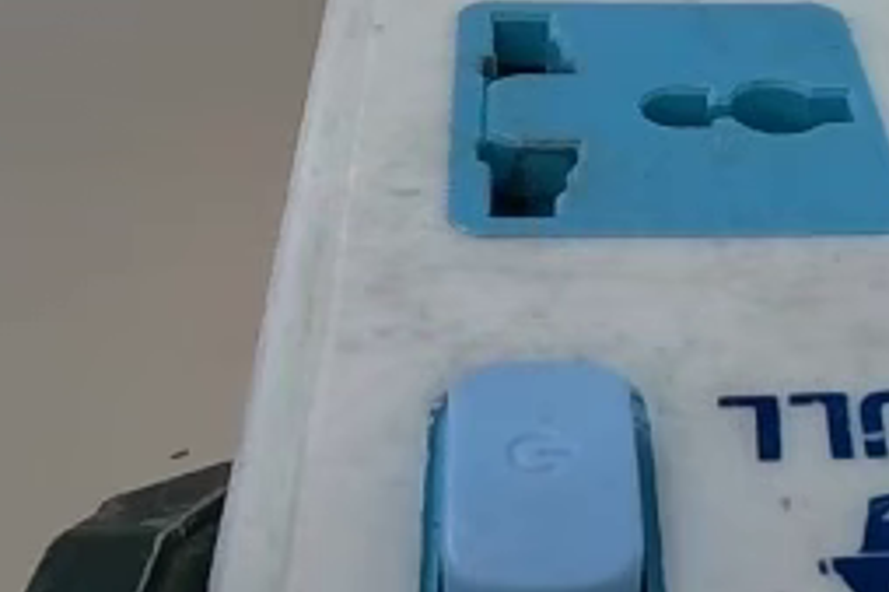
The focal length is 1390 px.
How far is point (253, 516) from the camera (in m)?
0.07
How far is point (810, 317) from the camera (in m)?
0.08
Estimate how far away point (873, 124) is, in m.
0.10
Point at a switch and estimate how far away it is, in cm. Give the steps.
Pixel: (537, 478)
Opposite edges: (435, 502), (642, 502)
Apparent span = 642 − 435 = 207 px
Real span ≈ 1.0 cm
Distance = focal length × real span / apparent span = 1390 × 1.0 / 207 = 6.7 cm
